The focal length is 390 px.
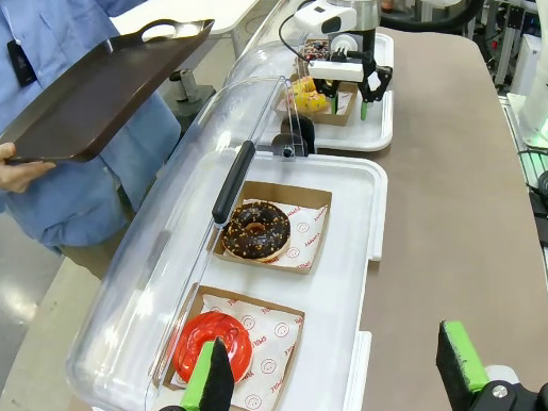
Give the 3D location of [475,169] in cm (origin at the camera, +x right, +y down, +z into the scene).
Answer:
(36.5, -6.9, 63.8)

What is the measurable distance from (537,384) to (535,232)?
0.870ft

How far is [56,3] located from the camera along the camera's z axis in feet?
1.57

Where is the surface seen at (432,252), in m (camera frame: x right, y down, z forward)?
(0.226, 0.066, 0.517)

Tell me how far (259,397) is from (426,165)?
1.592ft

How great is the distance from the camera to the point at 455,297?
1.524ft

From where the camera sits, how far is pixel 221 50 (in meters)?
2.87

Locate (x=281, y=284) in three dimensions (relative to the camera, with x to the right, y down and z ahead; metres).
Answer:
(0.009, 0.099, 0.476)

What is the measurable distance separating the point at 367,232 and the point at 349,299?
0.359ft

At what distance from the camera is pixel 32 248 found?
1719mm

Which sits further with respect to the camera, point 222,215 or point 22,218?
point 22,218

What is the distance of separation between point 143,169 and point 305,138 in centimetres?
28.6

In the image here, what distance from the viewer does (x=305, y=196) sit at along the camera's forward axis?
22.13 inches

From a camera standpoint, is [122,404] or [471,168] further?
[471,168]

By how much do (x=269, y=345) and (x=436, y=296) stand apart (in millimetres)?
228

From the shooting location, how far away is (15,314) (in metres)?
1.47

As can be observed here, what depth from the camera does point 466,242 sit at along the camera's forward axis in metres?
0.53

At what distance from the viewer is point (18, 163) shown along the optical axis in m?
0.41

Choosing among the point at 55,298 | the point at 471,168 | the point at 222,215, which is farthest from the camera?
the point at 55,298

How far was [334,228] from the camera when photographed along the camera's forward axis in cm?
53.5

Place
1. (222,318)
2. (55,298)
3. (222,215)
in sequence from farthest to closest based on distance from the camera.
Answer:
(55,298) > (222,318) > (222,215)

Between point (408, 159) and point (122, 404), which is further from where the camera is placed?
point (408, 159)

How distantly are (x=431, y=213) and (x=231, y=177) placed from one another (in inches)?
14.58
